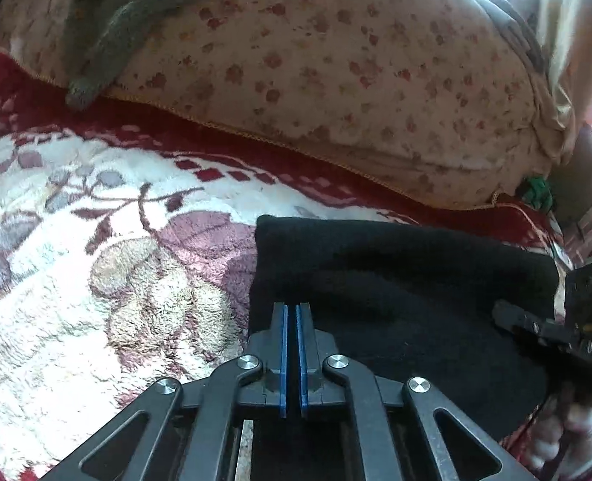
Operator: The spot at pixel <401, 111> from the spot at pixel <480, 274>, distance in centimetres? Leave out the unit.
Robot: 36.0
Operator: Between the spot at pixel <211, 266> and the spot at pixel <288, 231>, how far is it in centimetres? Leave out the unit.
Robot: 6.0
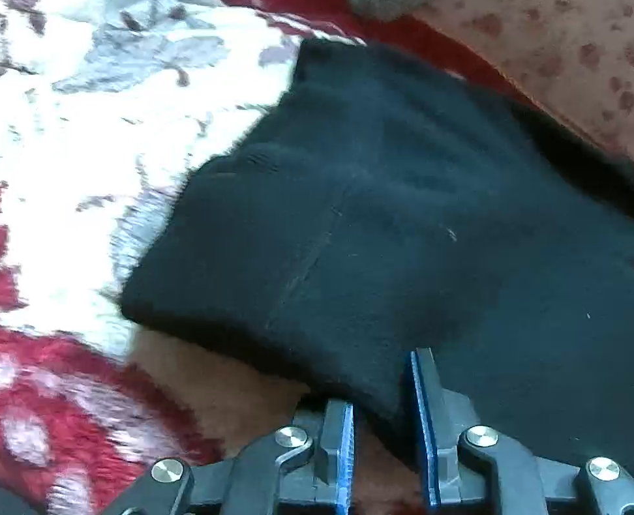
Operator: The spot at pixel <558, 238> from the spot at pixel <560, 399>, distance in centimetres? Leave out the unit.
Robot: 9.2
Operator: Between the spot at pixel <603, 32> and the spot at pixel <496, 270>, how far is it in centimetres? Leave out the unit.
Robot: 37.7
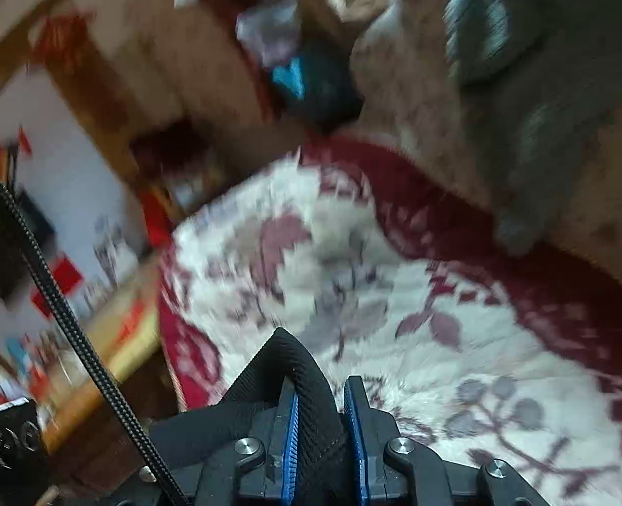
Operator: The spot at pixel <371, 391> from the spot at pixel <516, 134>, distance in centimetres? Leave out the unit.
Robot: 31.7
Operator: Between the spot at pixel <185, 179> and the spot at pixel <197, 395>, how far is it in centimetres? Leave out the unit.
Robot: 112.2
